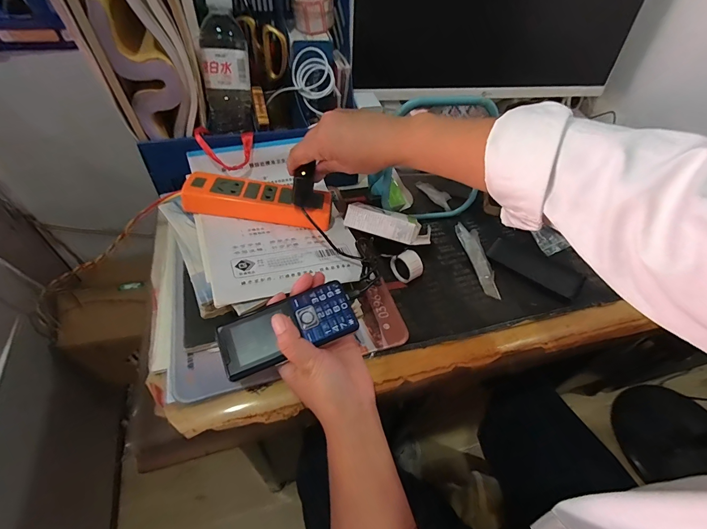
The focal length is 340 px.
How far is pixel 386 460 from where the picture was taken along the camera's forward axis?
1.043 ft

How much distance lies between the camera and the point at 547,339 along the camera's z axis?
412 mm

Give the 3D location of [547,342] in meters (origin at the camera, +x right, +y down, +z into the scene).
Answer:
(0.233, 0.093, 0.410)

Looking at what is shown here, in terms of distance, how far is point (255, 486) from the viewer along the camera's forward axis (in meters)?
0.983

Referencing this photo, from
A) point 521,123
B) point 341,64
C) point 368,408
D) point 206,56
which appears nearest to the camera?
point 521,123

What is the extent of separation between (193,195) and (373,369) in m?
0.290

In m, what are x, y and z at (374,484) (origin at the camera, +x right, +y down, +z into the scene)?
(0.018, 0.191, 0.297)

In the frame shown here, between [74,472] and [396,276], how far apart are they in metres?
0.837

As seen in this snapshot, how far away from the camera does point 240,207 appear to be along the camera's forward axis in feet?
1.375

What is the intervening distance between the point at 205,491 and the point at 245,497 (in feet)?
0.367

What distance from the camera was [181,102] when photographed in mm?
435

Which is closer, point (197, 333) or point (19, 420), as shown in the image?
point (197, 333)

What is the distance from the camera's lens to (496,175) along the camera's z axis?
297mm

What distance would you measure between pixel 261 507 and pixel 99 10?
3.706 ft

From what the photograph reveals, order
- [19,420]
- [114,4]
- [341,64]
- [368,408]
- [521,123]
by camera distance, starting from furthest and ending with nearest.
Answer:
[19,420] → [341,64] → [114,4] → [368,408] → [521,123]

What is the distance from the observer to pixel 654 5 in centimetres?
70.5

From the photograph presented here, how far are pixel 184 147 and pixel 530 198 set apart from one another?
41.6 centimetres

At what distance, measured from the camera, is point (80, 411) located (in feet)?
2.578

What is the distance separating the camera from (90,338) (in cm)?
75.1

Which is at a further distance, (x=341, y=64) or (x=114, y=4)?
(x=341, y=64)

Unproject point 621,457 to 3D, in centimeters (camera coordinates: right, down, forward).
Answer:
(80.0, 57.8, 102.4)

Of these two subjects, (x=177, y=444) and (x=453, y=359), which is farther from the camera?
(x=453, y=359)

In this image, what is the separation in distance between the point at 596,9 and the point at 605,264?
0.660 metres
